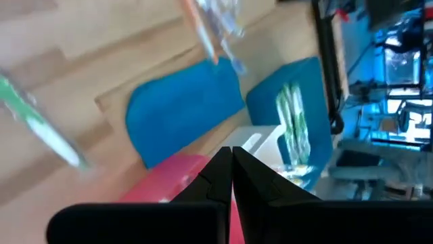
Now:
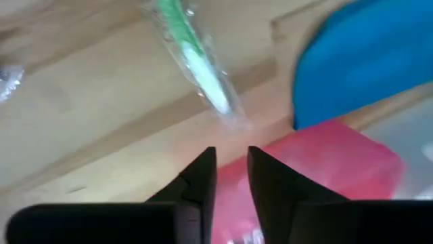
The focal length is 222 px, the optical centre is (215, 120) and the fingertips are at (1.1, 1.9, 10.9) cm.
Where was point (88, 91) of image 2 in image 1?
out of view
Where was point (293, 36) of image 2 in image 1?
[114, 105]
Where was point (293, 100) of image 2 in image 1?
[135, 147]
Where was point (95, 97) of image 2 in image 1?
out of view
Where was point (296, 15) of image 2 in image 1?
[111, 94]
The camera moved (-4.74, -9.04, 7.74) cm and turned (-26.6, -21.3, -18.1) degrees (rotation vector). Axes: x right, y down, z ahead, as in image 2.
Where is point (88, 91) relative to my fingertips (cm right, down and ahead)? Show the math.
In image 1: out of view, so can't triangulate
Estimated depth ~ 13.0 cm
Right of the camera = (x - centre x) * depth / focal length = (88 - 215) * 13.0 / 222 = -7.4 cm
Down from the camera = (y - centre y) * depth / focal length = (91 - 120) * 13.0 / 222 = -1.7 cm
From the fingertips = (right, down, depth) - fingertips = (-7.4, -1.7, 13.0) - (1.1, 1.9, 10.9) = (-8.5, -3.6, 2.1) cm
Is that point where the fingertips would close? no
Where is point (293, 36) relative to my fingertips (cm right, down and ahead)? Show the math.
In image 1: (114, 105)
Lens distortion: small
Without the rotation = (114, 105) rotated by (26.6, 21.3, 18.1) degrees = (221, -25)
Shift in x = 221 - 293 = -72 px
Pixels from centre = 221 - 215 = 6 px
Depth = (focal length * move right - pixels from centre * move ahead) / shift = (222 * (-4.74) - 6 * 7.74) / (-72) = (-1052.28 - 46.44) / (-72) = -1098.72 / (-72) = 15.3 cm
Right of the camera = (x - centre x) * depth / focal length = (293 - 215) * 15.3 / 222 = 5.4 cm
Down from the camera = (y - centre y) * depth / focal length = (36 - 120) * 15.3 / 222 = -5.8 cm
From the fingertips = (right, down, depth) - fingertips = (5.4, -5.8, 15.3) - (1.1, 1.9, 10.9) = (4.3, -7.7, 4.4) cm
Is that point where the fingertips would close? no
